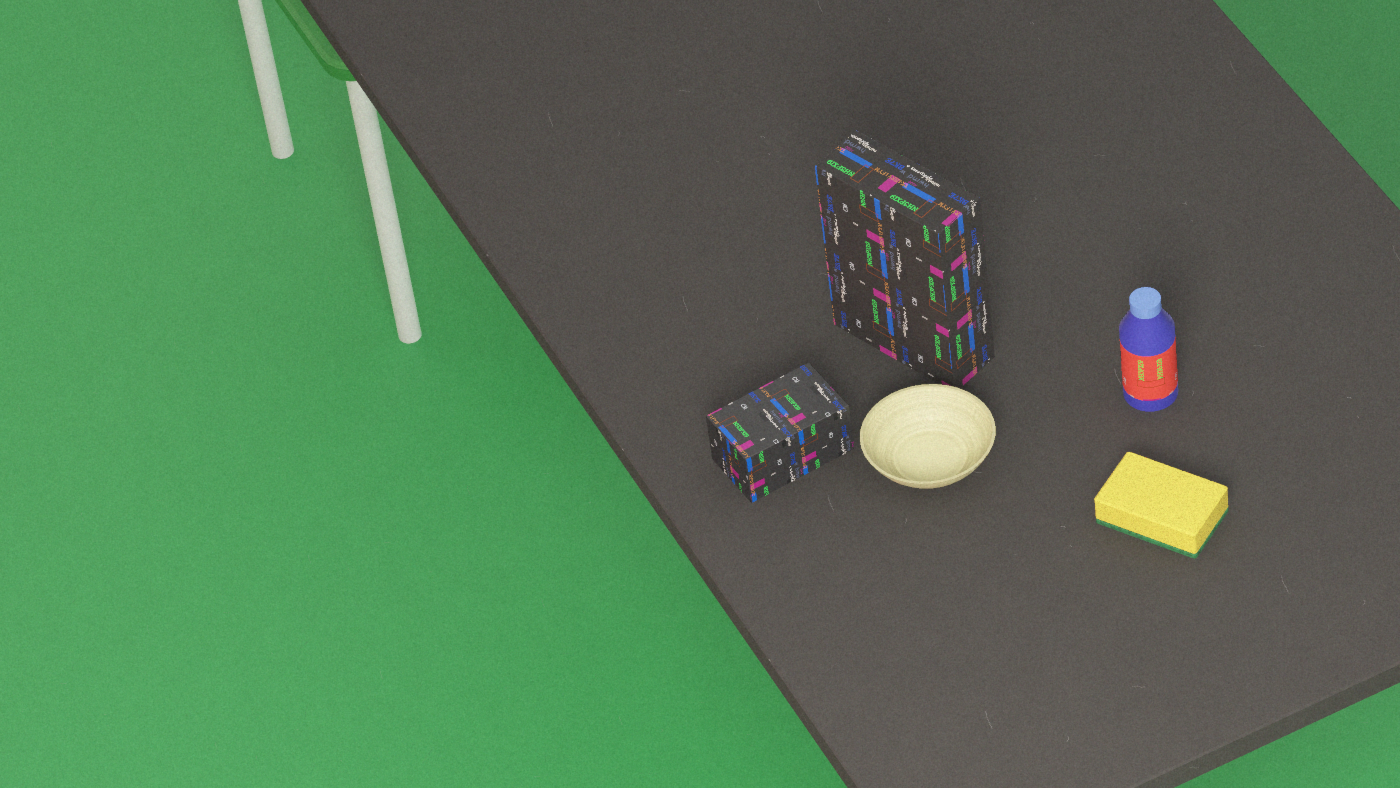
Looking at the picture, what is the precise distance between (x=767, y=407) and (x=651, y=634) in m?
0.98

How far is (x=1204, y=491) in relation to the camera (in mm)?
5035

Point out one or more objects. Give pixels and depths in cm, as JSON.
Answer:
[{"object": "bottle", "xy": [1148, 353], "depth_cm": 510.2}, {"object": "bowl", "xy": [927, 435], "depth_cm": 516.3}]

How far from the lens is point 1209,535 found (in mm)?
5036

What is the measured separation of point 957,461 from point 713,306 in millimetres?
334

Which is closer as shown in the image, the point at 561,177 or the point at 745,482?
the point at 745,482

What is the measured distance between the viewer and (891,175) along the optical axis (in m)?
5.11

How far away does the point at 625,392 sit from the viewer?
17.226 ft

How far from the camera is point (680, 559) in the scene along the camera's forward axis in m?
6.14

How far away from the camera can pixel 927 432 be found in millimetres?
5166

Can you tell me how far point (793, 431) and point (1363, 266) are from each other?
1.998ft

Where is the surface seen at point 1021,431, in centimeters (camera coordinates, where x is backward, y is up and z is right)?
(-516.0, -3.6, 31.1)

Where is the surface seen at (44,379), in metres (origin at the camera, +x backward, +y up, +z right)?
(-6.445, 0.018, -0.791)

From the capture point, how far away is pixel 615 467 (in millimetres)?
6248

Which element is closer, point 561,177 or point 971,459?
point 971,459

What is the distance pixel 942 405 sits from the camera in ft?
16.95

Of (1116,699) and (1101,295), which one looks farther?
(1101,295)

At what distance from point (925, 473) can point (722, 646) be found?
37.55 inches
